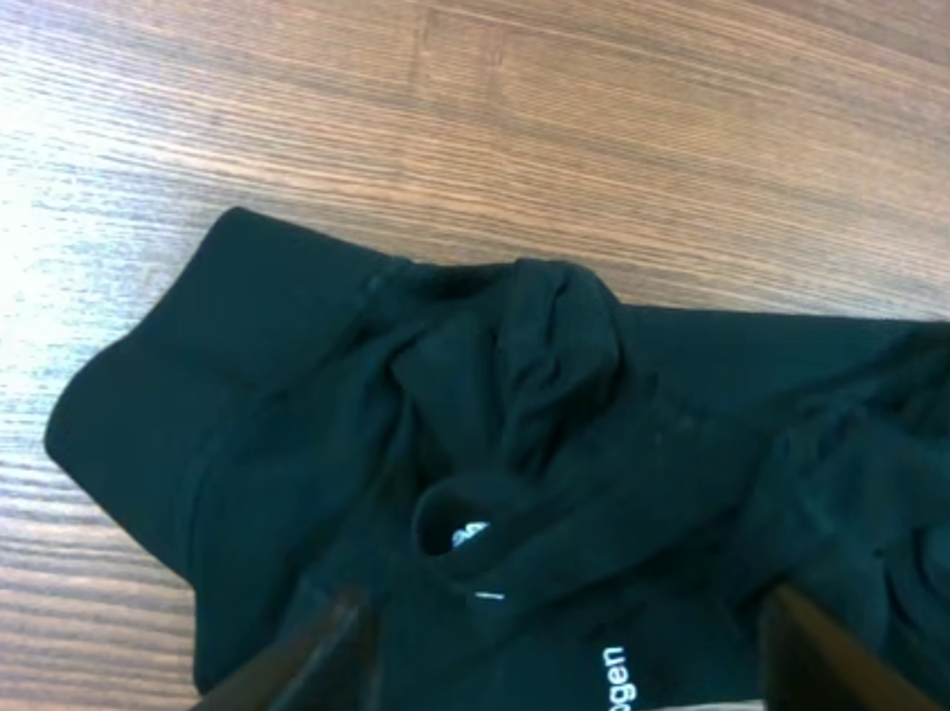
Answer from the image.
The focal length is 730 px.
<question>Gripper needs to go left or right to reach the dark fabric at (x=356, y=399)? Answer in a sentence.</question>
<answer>The lateral correction needed for the dark fabric at (x=356, y=399) is to the left.</answer>
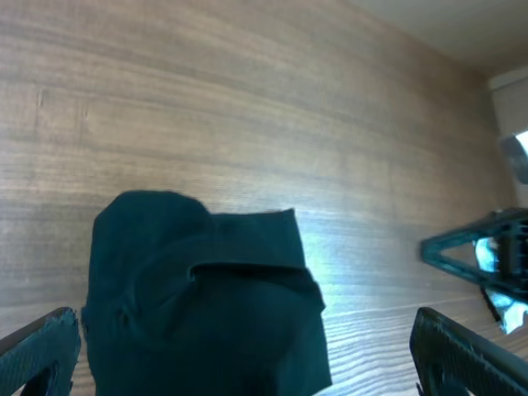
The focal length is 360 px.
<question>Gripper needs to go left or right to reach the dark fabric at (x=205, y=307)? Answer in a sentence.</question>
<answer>The lateral correction needed for the dark fabric at (x=205, y=307) is to the left.</answer>
